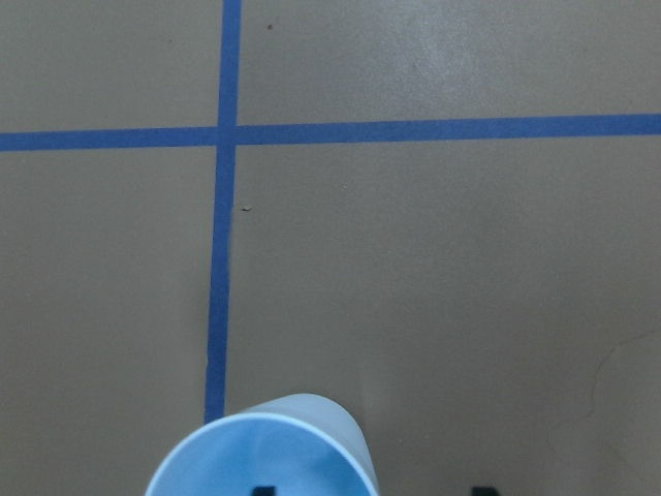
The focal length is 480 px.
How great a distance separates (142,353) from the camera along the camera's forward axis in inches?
9.42

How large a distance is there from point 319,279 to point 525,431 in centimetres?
11.7

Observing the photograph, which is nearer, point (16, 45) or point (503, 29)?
point (503, 29)

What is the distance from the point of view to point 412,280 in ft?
0.746

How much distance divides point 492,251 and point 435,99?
0.079 meters

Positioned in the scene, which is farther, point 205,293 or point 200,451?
point 205,293

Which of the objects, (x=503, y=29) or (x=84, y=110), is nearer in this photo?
(x=503, y=29)

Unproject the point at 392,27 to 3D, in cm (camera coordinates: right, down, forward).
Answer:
(3.1, -11.0, 23.9)

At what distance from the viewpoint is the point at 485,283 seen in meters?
0.223

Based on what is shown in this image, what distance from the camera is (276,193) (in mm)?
239

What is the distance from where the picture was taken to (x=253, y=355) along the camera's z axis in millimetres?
233

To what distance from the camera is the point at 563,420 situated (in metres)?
0.214

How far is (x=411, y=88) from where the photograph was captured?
23.5 centimetres

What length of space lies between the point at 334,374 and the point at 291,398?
24mm

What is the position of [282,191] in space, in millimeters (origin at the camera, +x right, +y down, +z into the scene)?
(-24, -27, 238)

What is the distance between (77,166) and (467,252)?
0.674ft

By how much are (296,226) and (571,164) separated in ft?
0.438

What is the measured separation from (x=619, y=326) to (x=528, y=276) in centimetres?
4.5

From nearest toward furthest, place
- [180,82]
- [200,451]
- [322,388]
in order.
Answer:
1. [200,451]
2. [322,388]
3. [180,82]

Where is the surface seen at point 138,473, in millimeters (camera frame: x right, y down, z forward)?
(-95, 112, 234)

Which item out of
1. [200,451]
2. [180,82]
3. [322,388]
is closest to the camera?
[200,451]

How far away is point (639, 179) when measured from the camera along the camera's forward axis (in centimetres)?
22.0

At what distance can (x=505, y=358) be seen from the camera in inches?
8.64
